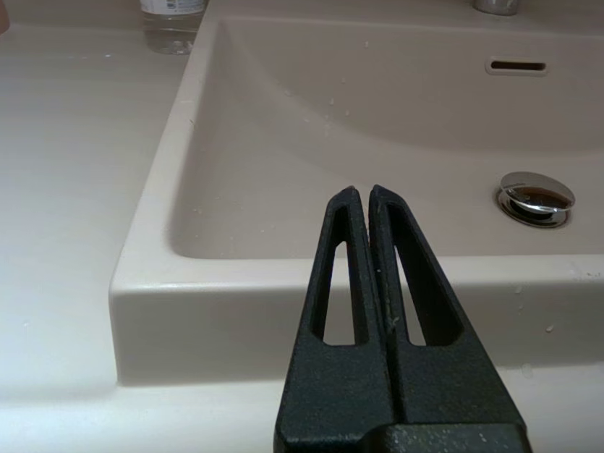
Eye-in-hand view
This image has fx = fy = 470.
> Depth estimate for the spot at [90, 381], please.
About 211 mm.
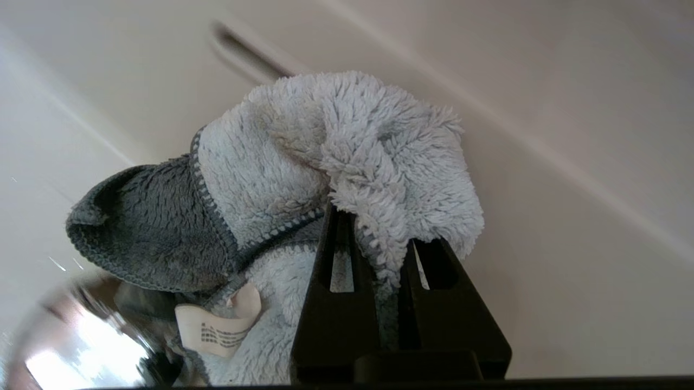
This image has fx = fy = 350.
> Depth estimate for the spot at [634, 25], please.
About 124 mm.
